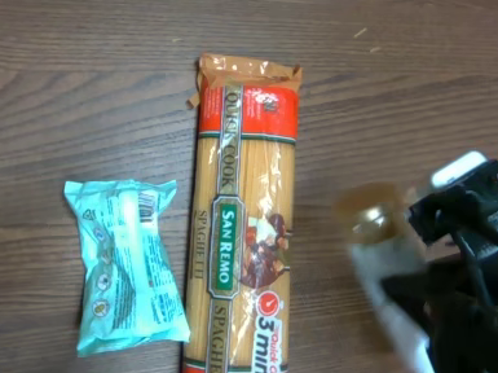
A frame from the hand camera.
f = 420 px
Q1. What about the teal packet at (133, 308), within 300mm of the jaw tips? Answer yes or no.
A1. yes

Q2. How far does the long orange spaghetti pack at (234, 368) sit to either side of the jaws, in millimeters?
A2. right 20mm

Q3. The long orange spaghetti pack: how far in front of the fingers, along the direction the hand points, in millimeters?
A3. 142mm

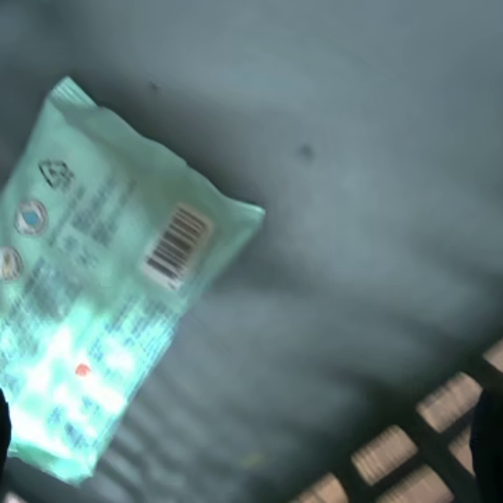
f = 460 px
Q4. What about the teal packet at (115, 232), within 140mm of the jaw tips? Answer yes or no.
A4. yes

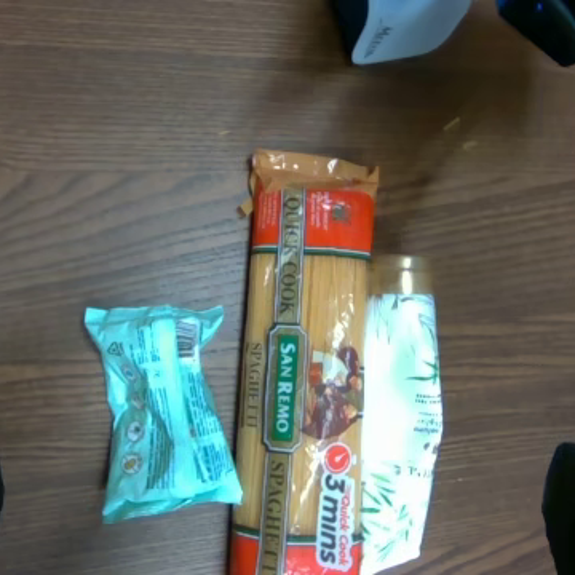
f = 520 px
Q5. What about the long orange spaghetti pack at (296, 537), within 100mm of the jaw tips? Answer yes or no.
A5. no

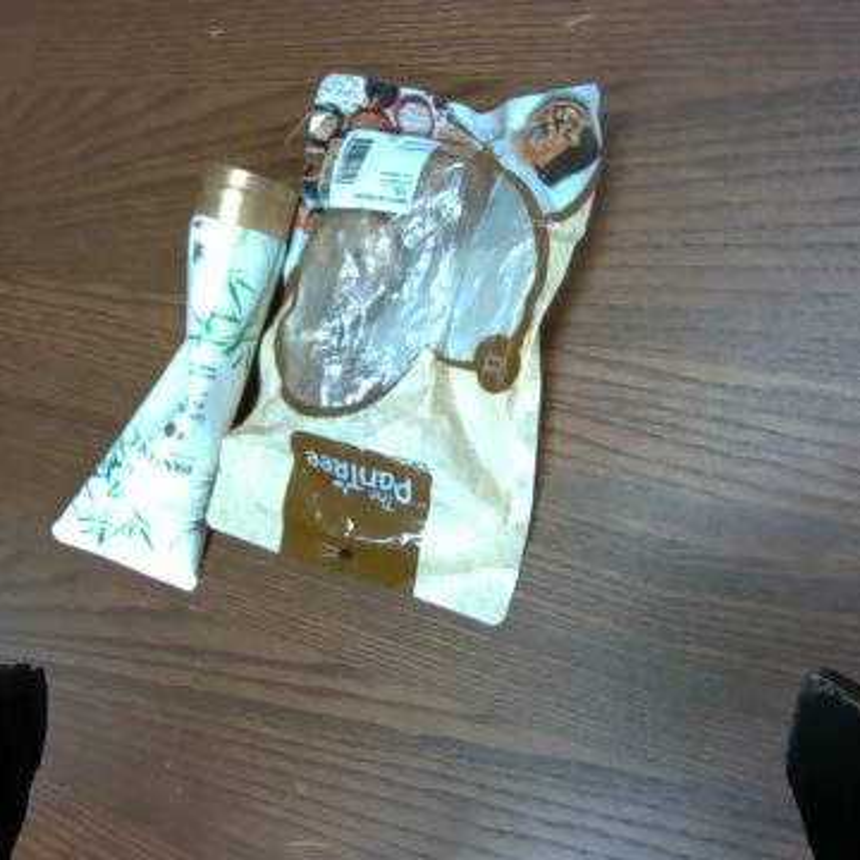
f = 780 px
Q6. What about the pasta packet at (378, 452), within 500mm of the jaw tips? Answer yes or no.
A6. yes

